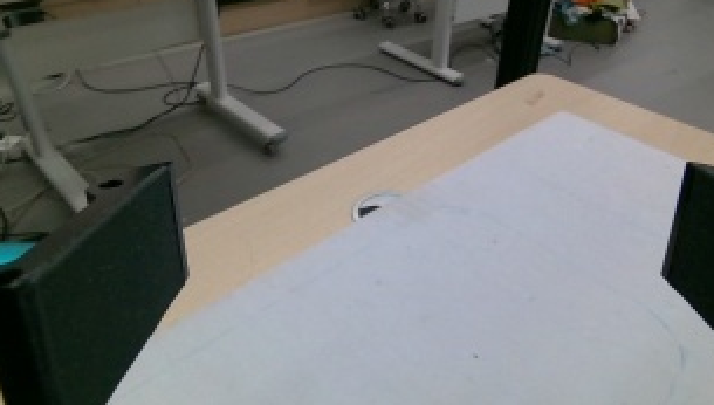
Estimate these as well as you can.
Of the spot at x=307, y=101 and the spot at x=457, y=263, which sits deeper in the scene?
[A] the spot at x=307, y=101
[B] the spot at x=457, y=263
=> [A] the spot at x=307, y=101
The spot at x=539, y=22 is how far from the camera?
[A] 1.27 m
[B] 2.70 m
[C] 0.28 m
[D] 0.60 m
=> [A] 1.27 m
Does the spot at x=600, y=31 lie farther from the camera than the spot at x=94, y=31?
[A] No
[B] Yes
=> [B] Yes
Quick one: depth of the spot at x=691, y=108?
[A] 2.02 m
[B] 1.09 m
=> [A] 2.02 m
